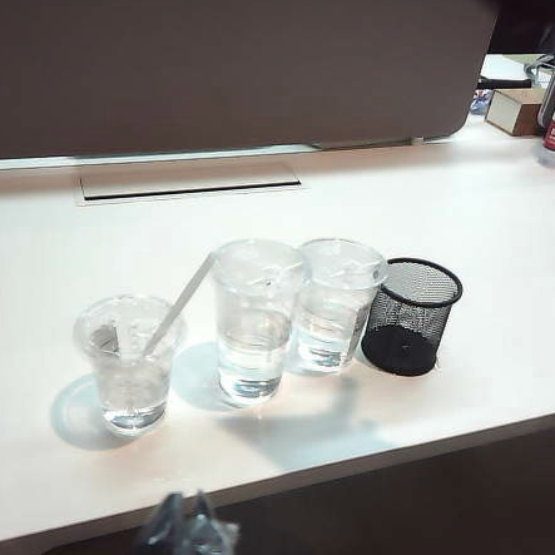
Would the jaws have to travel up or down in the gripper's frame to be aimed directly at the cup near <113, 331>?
down

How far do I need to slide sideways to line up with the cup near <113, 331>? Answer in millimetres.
110 mm to the left

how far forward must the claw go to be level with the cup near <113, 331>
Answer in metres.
about 0.362 m

